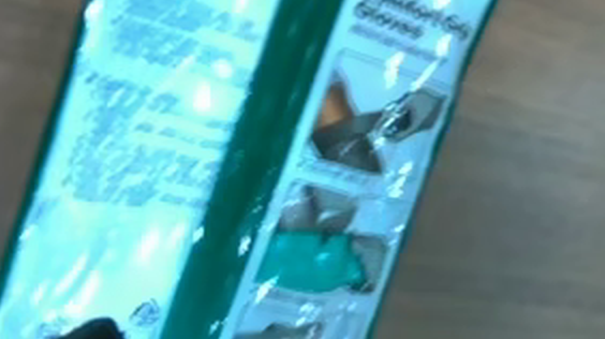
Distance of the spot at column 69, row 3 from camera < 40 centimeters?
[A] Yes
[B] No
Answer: [A] Yes
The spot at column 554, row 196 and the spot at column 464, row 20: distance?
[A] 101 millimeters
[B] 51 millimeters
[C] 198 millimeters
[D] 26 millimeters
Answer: [A] 101 millimeters
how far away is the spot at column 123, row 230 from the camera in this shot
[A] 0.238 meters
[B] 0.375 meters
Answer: [A] 0.238 meters
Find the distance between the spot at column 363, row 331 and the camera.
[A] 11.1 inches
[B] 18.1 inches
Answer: [A] 11.1 inches
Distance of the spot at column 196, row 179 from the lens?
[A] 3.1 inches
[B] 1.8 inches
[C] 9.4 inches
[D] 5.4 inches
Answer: [C] 9.4 inches
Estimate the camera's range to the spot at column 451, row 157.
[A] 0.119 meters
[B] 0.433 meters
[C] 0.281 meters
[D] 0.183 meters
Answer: [C] 0.281 meters
